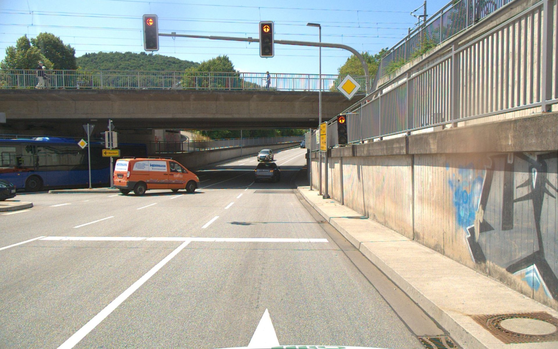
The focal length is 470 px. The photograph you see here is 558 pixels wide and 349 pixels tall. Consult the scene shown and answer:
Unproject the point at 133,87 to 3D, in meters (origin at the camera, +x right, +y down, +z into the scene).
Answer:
(-11.27, -6.06, 35.30)

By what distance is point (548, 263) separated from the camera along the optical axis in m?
4.82

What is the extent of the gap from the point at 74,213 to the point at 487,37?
14183 mm

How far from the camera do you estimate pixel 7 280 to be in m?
6.44

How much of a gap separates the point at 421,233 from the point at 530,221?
380 centimetres

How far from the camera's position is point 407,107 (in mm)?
9903

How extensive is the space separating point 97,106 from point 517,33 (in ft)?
108

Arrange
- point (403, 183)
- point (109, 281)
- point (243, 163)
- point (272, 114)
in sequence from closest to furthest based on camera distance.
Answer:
point (109, 281)
point (403, 183)
point (272, 114)
point (243, 163)

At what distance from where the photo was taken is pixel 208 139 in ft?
251

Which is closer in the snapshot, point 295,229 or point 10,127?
point 295,229

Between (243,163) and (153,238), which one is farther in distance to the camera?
(243,163)

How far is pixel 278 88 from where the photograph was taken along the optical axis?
37.2 meters

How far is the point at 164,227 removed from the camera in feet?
39.8

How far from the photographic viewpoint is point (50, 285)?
6.24 m

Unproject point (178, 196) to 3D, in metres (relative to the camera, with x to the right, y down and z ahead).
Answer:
(-5.48, 1.21, 24.43)

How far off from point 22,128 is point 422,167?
3784 cm

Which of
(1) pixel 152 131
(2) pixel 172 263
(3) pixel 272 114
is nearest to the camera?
(2) pixel 172 263

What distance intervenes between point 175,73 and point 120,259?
26212 mm

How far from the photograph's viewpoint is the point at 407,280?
20.2ft

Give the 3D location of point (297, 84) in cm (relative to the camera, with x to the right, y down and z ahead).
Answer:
(98, -604, 3417)

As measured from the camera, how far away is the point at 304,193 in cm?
2595

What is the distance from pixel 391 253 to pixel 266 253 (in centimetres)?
224
